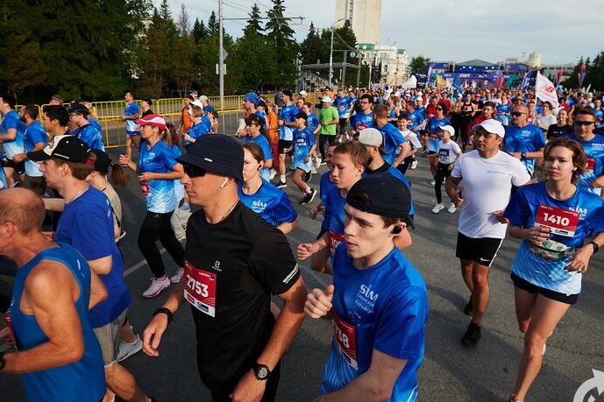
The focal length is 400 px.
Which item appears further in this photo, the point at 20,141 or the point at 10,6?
the point at 10,6

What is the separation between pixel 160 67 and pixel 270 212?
39.6 m

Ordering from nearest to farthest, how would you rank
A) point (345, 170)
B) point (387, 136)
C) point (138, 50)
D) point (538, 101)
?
point (345, 170) < point (387, 136) < point (538, 101) < point (138, 50)

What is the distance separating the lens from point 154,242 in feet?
17.2

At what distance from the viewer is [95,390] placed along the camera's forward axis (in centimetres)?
234

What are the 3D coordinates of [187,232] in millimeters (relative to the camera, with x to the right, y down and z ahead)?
(-638, 168, 2245)

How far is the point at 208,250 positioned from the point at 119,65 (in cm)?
3904

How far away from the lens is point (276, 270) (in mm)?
2077

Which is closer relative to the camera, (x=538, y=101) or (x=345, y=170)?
(x=345, y=170)

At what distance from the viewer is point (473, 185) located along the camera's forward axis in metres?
4.20

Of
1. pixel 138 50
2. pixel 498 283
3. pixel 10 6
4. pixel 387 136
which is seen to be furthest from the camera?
pixel 138 50

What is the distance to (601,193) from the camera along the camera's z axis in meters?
7.14

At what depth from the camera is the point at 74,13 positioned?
3118 cm

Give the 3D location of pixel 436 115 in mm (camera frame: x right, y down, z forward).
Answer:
(3848, -2483, 11109)

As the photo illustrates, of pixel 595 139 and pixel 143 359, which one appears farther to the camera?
pixel 595 139

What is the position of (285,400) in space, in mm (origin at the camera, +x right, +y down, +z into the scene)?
(-139, 1707, 3566)

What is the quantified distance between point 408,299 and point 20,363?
1.86 m

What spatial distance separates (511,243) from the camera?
23.0 ft

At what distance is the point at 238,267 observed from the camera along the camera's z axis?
83.2 inches

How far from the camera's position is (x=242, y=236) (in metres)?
2.09

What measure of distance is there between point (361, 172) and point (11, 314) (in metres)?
2.53

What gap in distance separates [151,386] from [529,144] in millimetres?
7356

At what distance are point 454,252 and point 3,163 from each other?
27.6 feet
